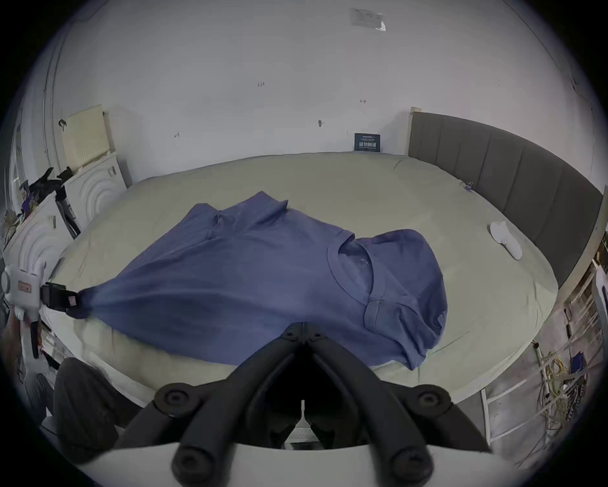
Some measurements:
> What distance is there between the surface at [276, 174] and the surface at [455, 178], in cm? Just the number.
76.1
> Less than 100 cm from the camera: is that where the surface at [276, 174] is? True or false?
true
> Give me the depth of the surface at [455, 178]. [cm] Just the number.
56.9
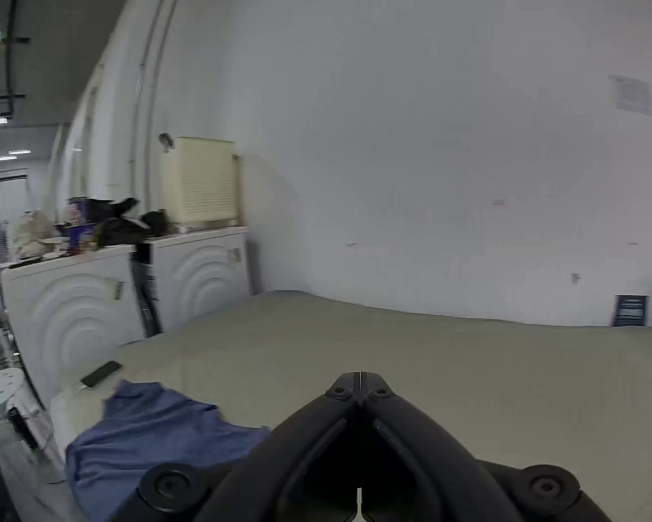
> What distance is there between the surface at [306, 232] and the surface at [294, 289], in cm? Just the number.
32.9
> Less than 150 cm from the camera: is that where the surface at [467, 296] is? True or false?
true
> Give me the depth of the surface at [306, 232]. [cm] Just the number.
139.9
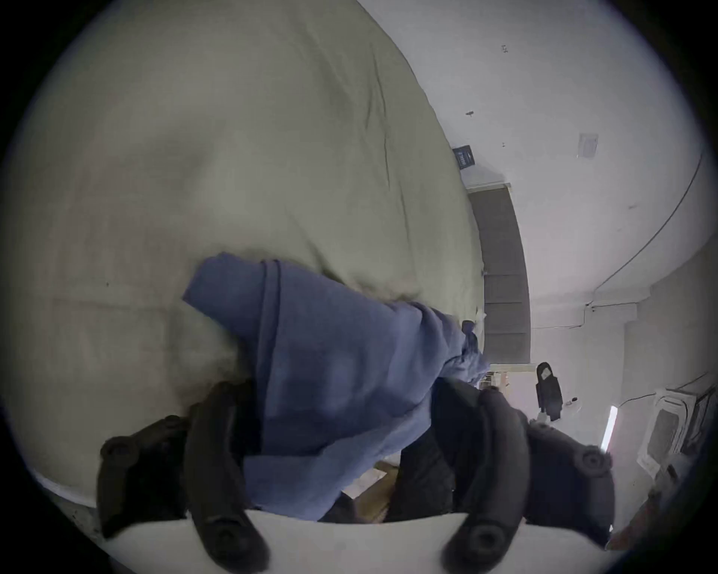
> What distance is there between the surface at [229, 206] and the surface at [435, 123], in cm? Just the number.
100.4
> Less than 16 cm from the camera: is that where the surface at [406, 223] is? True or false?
false
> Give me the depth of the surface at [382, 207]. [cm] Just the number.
20.3
